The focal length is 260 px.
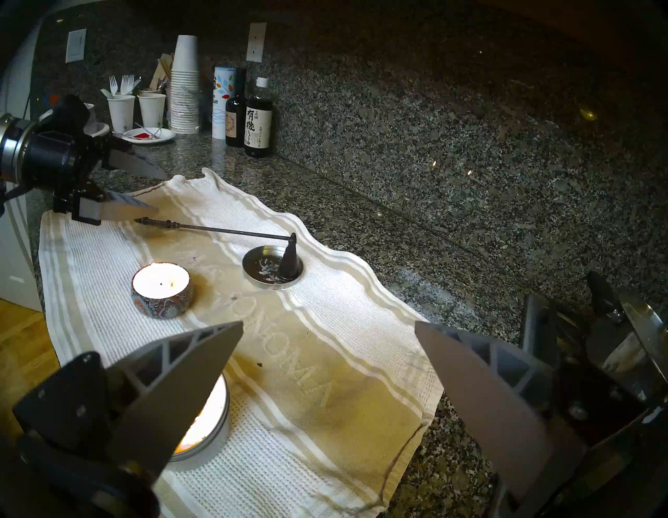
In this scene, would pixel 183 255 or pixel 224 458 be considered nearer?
pixel 224 458

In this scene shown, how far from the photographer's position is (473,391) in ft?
0.24

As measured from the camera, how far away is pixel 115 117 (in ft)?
2.08

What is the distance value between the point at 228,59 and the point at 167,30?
342 mm

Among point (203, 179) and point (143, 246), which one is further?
point (203, 179)

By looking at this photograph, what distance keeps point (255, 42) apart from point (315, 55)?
227 mm

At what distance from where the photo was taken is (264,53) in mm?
633

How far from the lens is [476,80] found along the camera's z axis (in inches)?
15.74

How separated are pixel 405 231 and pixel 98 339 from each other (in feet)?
1.73

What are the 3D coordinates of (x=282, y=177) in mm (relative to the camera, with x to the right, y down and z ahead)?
(-118, -198, 628)

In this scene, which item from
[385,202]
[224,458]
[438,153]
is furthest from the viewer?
[385,202]

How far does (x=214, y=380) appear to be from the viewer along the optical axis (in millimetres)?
86

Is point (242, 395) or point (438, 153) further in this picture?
point (438, 153)

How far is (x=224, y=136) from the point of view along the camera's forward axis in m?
0.76

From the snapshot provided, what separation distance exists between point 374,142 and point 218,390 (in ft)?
1.83

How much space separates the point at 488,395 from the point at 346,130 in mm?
625

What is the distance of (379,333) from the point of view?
301mm

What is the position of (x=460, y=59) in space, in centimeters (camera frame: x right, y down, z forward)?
(23.8, -36.0, 39.8)

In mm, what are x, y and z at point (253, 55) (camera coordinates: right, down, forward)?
(-219, -577, 653)

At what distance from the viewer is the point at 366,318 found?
317 millimetres

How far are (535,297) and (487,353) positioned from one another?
0.50m

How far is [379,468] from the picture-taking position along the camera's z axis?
0.19m

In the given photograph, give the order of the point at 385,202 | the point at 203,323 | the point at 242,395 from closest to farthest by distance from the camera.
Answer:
1. the point at 242,395
2. the point at 203,323
3. the point at 385,202
